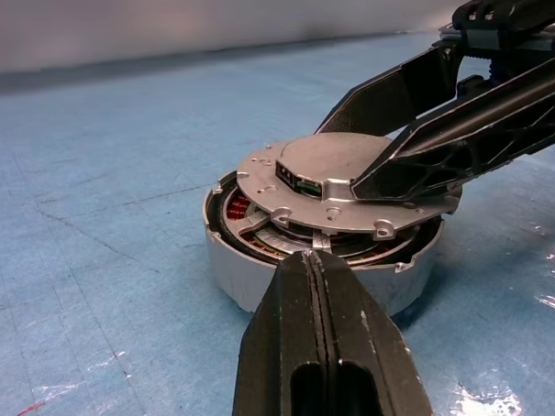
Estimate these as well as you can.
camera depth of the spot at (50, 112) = 34 cm
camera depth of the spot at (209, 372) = 12 cm
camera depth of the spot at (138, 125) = 31 cm
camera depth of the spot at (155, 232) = 18 cm
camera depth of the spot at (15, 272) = 16 cm
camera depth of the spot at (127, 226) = 19 cm
